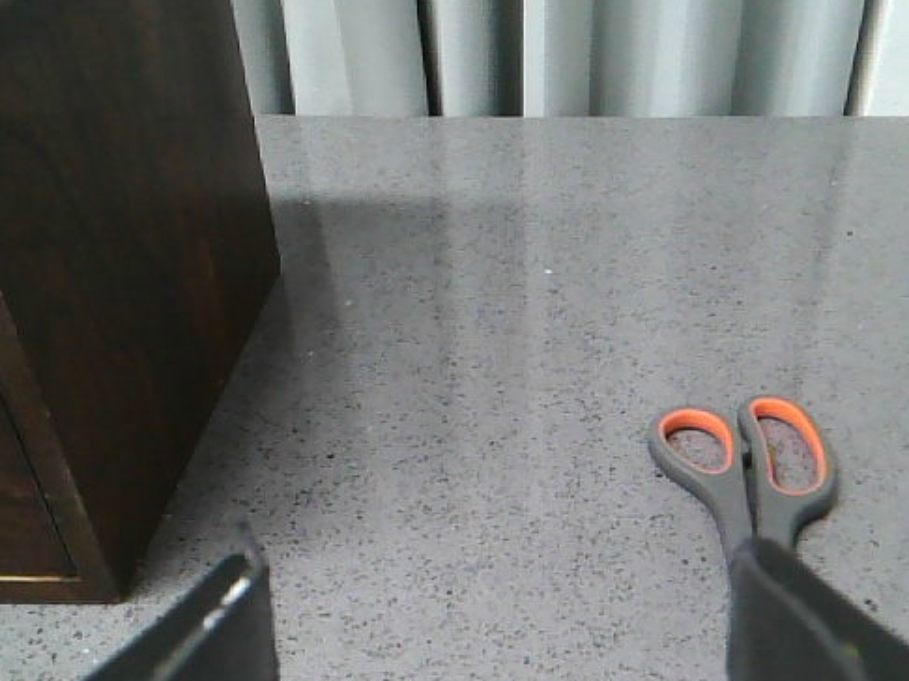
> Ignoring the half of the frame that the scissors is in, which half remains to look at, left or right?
Left.
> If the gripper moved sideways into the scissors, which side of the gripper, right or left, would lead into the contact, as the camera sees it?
Right.
